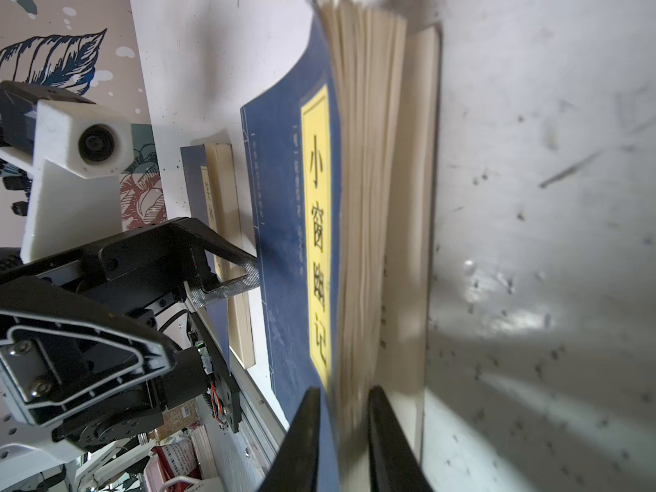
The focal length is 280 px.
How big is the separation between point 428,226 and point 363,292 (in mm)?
28

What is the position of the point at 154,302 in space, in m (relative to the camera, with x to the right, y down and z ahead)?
(-0.126, 0.039, 0.211)

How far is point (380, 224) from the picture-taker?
8.4cm

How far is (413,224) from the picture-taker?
8.7 cm

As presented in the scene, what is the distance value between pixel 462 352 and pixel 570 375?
0.03 metres

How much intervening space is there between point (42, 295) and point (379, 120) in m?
0.16

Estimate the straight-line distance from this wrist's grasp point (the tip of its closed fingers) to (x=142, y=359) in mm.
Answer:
91

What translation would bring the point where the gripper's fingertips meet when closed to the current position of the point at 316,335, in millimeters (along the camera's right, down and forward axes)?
(-9, -16, 15)

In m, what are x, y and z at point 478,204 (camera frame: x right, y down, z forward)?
(0.040, -0.010, 0.071)

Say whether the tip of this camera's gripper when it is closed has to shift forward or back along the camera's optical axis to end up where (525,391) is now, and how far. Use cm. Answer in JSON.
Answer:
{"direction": "back", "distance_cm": 2.3}

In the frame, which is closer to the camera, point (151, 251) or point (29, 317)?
point (29, 317)

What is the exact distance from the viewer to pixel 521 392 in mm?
73

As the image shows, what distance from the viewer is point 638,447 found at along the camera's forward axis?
0.183ft

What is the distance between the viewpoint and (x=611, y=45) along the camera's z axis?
0.05 metres

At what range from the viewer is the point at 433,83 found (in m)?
0.07

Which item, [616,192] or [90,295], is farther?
[90,295]

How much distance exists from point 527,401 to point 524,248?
40mm

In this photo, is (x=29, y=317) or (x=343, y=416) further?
(x=29, y=317)

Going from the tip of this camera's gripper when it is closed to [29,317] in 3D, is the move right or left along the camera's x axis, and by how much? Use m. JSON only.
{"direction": "left", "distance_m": 0.126}

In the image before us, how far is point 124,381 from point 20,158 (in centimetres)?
11.6

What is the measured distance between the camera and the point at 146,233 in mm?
196

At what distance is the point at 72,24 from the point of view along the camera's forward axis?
1.555 feet

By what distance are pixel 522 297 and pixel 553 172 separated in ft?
0.10

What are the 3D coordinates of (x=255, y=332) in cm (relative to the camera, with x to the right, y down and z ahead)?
(-6.2, 7.0, 24.6)

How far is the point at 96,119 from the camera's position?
15.0 centimetres

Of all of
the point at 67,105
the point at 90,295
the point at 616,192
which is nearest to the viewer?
the point at 616,192

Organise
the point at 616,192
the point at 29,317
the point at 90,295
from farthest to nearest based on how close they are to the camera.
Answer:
the point at 90,295 > the point at 29,317 > the point at 616,192
